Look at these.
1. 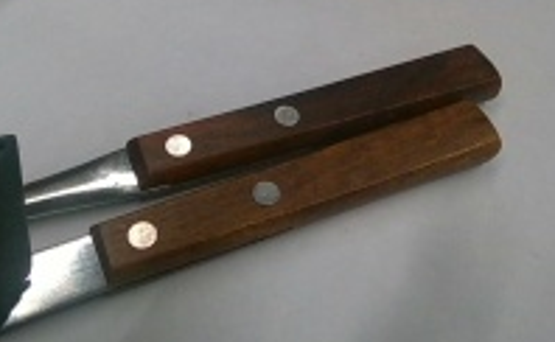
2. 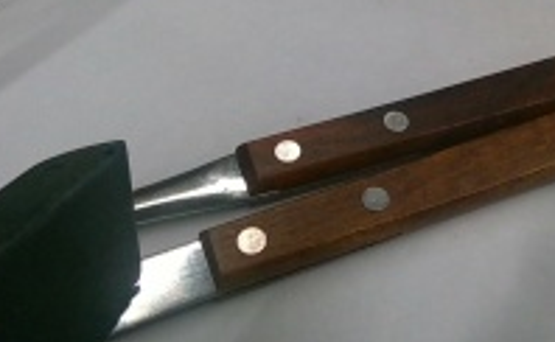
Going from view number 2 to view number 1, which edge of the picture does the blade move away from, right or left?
right

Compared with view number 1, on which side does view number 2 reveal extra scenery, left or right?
left

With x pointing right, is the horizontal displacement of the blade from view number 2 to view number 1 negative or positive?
negative

